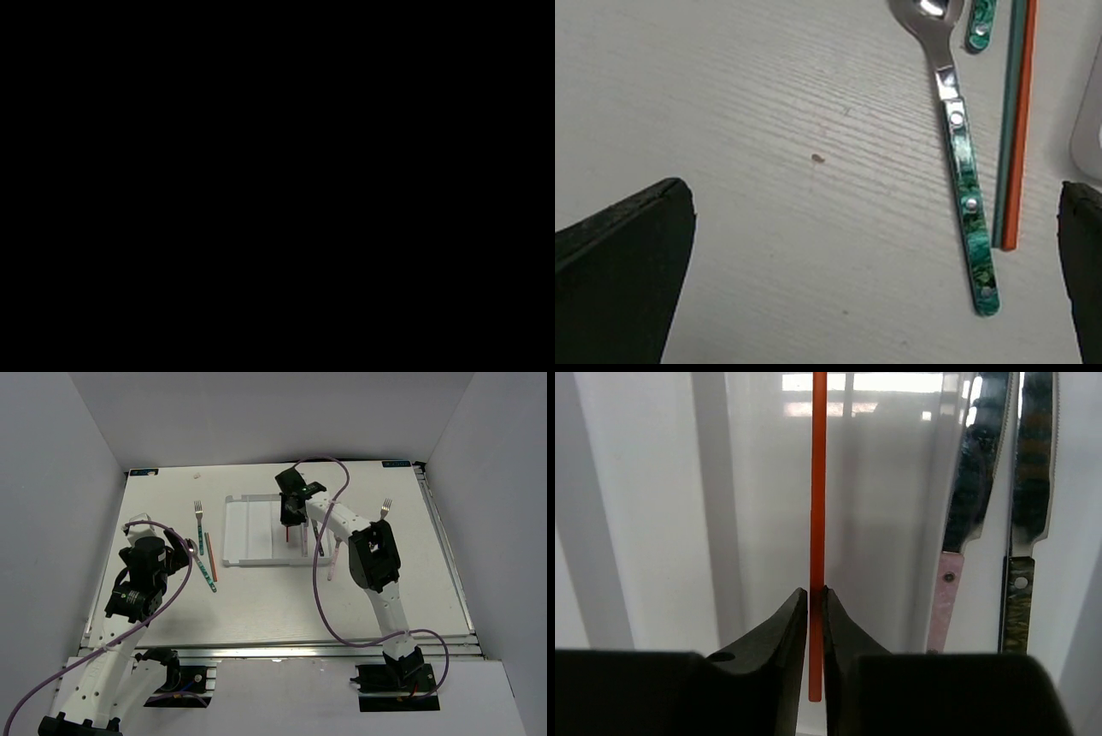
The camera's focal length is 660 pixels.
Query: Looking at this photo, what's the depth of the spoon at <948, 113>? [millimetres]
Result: 356 mm.
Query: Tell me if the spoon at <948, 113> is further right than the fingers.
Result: Yes.
